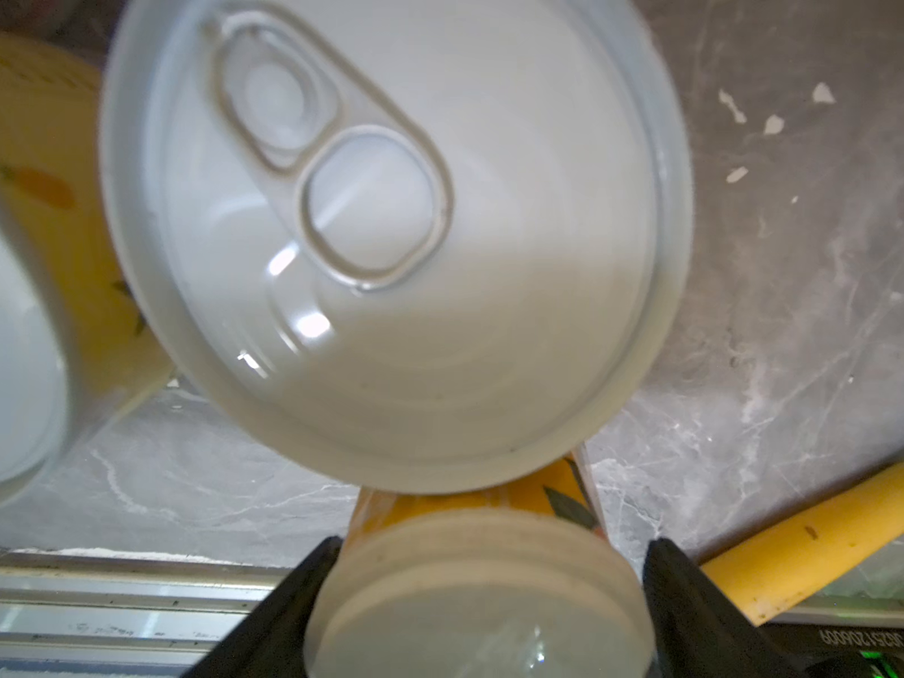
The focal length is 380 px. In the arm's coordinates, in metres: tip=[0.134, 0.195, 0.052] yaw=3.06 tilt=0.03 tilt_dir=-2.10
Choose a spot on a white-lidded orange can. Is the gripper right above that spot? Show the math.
White-lidded orange can: at (479, 600)
Going straight down, the gripper lands at: (493, 427)
Gap right in the image ≈ -0.002 m
Gap up in the image ≈ 0.026 m (measured in the arm's xy plane; from this camera angle, the point appears below the landing spot)
Image right, in the arm's axes = (cos(yaw), sin(yaw)) = (cos(3.06), sin(3.06)) = (-0.997, 0.082)
Image up, in the arm's axes = (-sin(yaw), cos(yaw)) = (-0.082, -0.997)
Move = gap right · image right + gap up · image up = -0.002 · (-0.997, 0.082) + 0.026 · (-0.082, -0.997) = (0.000, -0.026) m
Target = tip + move = (0.134, 0.195) + (0.000, -0.026) = (0.134, 0.169) m
Length of the move = √(0.000² + (-0.026)²) = 0.026 m
Lined up (within 0.02 m)? 0.026 ≥ 0.02, so no
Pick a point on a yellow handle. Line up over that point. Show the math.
Yellow handle: at (818, 529)
Going straight down, the gripper lands at: (493, 427)
Gap right in the image ≈ 0.128 m
Gap up in the image ≈ -0.039 m
Image right, in the arm's axes = (cos(yaw), sin(yaw)) = (cos(3.06), sin(3.06)) = (-0.997, 0.082)
Image up, in the arm's axes = (-sin(yaw), cos(yaw)) = (-0.082, -0.997)
Move = gap right · image right + gap up · image up = 0.128 · (-0.997, 0.082) + (-0.039) · (-0.082, -0.997) = (-0.124, 0.049) m
Target = tip + move = (0.134, 0.195) + (-0.124, 0.049) = (0.010, 0.244) m
Length of the move = √((-0.124)² + 0.049²) = 0.133 m
Lined up before moving (within 0.02 m)? 0.133 ≥ 0.02, so no
